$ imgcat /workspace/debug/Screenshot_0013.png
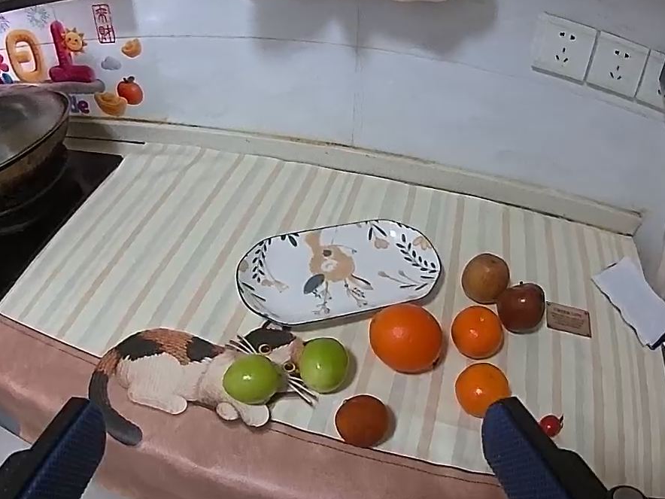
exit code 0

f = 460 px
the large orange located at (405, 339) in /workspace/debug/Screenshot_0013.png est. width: 0.09 m
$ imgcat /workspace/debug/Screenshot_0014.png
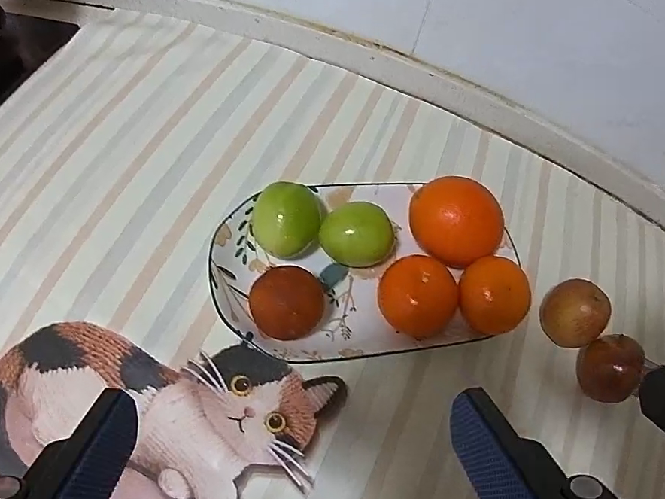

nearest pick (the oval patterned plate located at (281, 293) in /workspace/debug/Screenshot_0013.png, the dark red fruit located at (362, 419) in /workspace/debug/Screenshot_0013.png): The dark red fruit
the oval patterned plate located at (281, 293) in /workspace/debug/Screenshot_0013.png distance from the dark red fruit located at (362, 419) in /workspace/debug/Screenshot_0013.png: 0.22 m
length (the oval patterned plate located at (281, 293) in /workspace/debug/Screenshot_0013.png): 0.28 m
